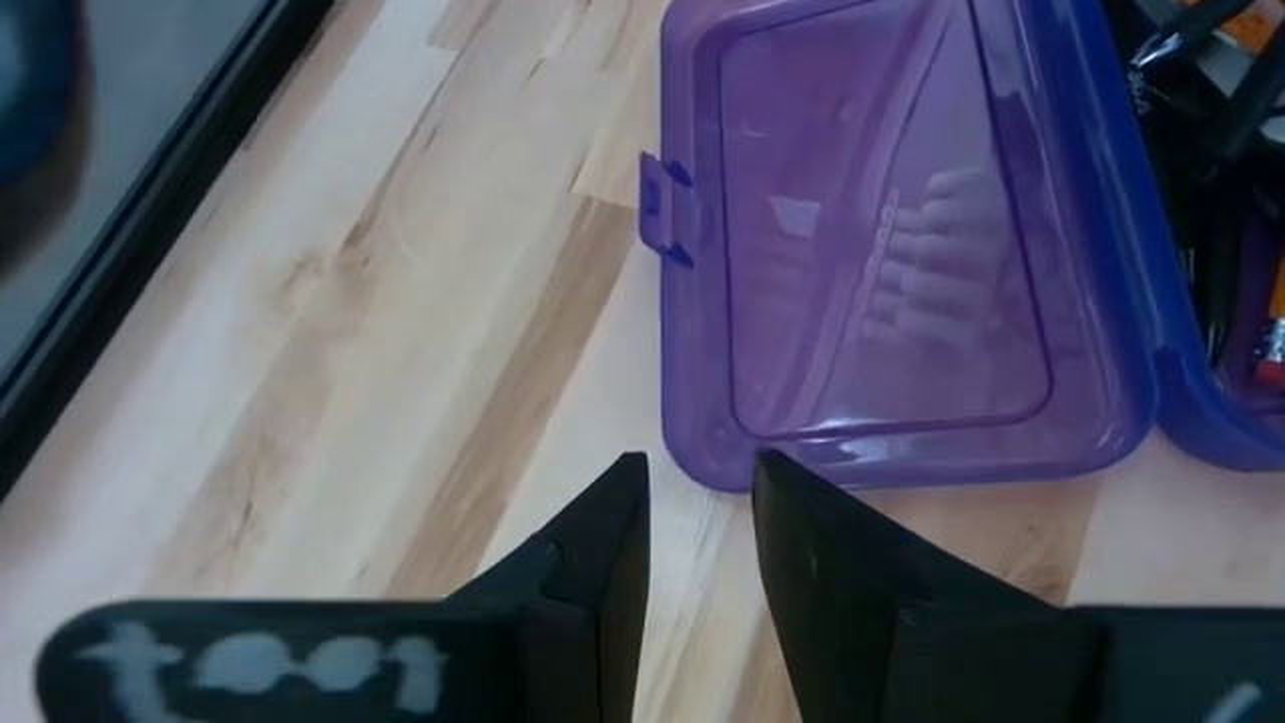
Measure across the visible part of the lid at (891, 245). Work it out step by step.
Real size ≈ 15.1 cm
Endpoints: (653, 245), (1137, 245)
Size in pixels = 1137 − 653 = 484 px
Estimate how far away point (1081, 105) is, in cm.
20.4
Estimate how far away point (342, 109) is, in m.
0.321
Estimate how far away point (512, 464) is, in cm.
23.9
